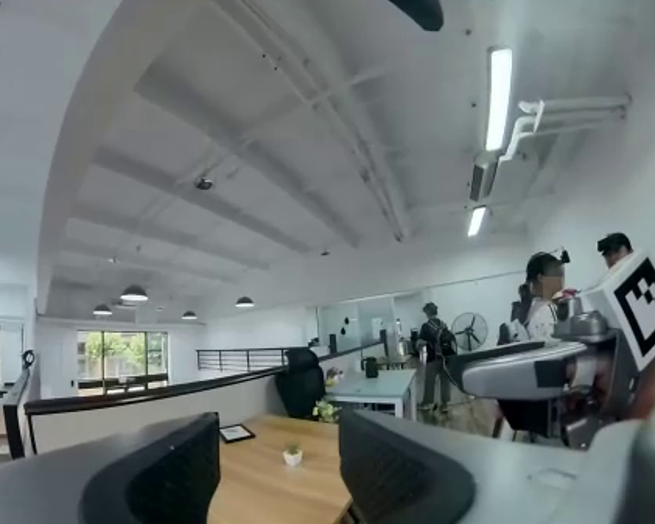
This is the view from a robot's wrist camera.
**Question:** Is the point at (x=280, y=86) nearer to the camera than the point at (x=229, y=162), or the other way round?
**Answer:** the point at (x=280, y=86)

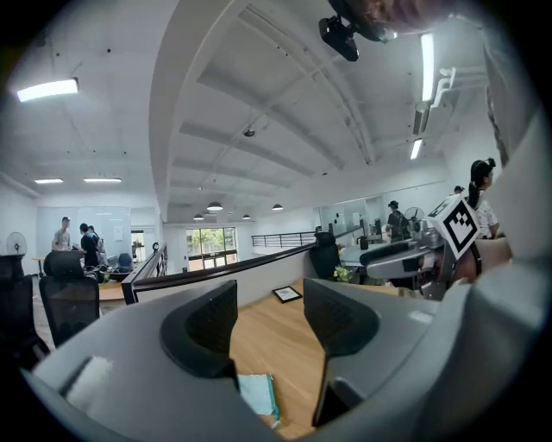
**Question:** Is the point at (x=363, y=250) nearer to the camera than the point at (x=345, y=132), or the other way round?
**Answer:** the point at (x=363, y=250)

